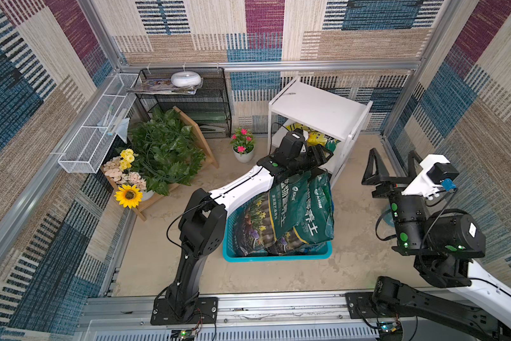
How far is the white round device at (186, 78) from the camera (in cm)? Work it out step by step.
Actual size ≈ 11.5 cm
Edge pixels: (170, 78), (201, 78)
Size in pixels = 201 − 170 = 31 px
Focal length ≈ 240 px
Depth = focal length × actual size / size in pixels = 240 × 11.5 / 31 = 89.0 cm
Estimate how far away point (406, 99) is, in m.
1.088
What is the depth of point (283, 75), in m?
1.019
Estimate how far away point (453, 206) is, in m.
0.843
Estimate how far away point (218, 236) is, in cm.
53.5
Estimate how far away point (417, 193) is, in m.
0.476
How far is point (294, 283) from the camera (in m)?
0.801
